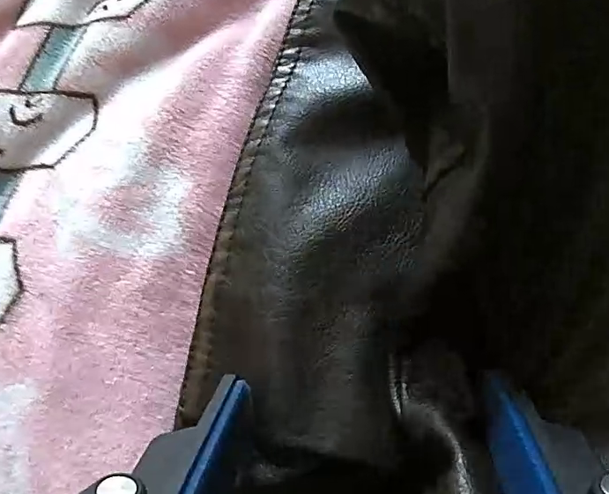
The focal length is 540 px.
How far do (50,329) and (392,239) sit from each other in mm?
117

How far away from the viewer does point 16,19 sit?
209 millimetres

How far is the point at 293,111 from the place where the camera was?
12.9 centimetres

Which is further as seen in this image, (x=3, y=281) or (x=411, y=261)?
(x=3, y=281)

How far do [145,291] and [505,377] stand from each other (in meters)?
0.106

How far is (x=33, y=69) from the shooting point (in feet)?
0.641

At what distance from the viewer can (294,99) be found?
130 millimetres

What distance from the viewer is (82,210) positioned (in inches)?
6.68

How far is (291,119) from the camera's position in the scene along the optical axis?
12.9 centimetres

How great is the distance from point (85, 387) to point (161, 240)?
0.052m

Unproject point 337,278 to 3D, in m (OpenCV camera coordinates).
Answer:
(0.007, 0.007, 0.114)

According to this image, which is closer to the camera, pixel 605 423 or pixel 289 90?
pixel 605 423

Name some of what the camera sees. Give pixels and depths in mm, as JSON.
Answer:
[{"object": "pink patterned bedspread", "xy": [72, 124], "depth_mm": 181}]

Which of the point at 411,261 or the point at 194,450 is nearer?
the point at 194,450

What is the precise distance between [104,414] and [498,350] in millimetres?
114

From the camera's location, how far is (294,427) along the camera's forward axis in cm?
10.9

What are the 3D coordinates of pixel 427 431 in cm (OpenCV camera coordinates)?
(2.4, 3.7, 10.1)

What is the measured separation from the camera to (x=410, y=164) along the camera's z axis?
116mm
